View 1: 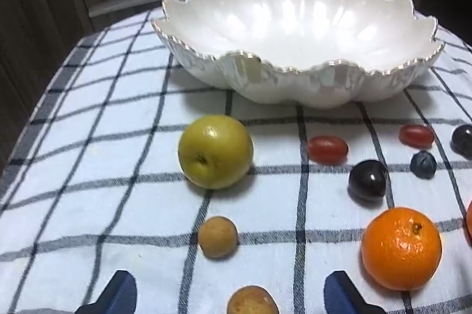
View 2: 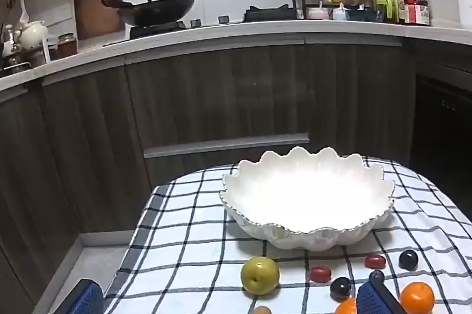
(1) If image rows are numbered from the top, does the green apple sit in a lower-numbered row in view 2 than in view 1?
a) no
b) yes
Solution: a)
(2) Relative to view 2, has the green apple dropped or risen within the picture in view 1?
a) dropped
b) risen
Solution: b)
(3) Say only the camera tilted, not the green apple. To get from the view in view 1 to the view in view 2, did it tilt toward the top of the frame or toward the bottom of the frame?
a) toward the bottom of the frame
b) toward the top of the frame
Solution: b)
